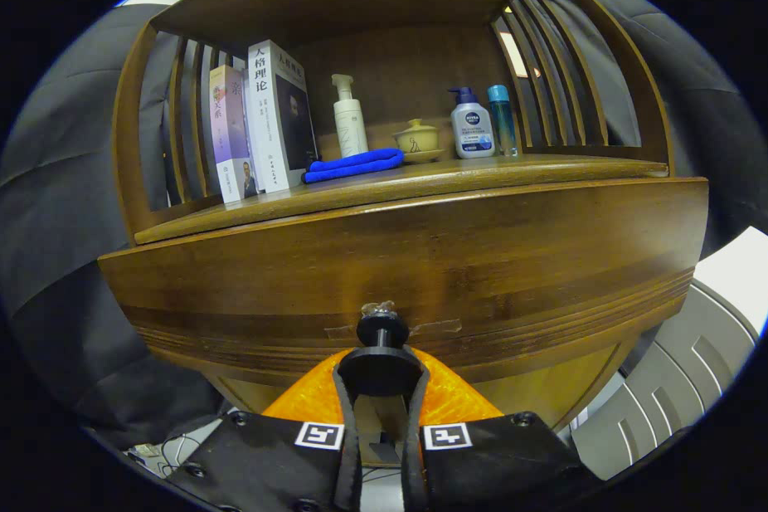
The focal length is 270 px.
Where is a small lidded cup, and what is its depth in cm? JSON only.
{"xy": [417, 139], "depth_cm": 39.0}
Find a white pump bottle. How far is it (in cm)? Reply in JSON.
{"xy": [349, 119], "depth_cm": 37.8}
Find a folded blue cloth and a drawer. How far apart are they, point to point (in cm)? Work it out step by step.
Folded blue cloth: pixel (353, 164), depth ≈ 34.9 cm
Drawer: pixel (432, 267), depth ≈ 13.8 cm
Offset in the image plane ≈ 15.4 cm
Depth offset = 34.9 - 13.8 = 21.1 cm
Total distance = √(offset in the image plane² + depth offset²) = √(15.4² + 21.1²) = 26.1 cm
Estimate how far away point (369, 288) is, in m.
0.14
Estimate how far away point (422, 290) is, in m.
0.14
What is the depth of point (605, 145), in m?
0.22
